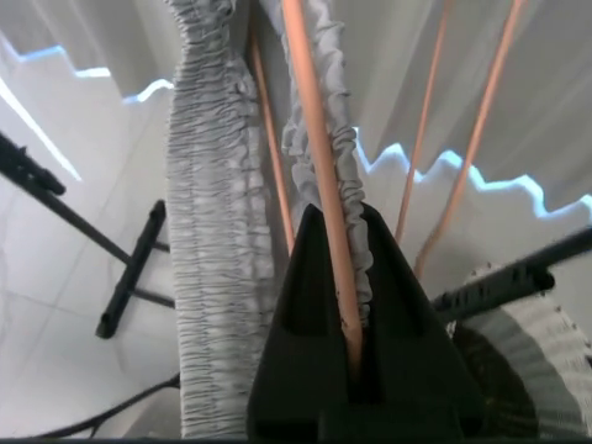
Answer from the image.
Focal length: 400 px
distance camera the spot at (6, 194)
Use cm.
119.4cm
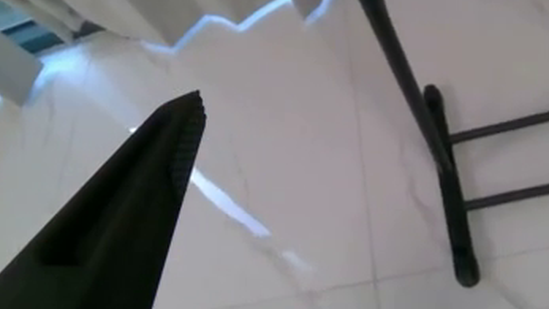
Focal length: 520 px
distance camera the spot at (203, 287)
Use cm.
108.3cm
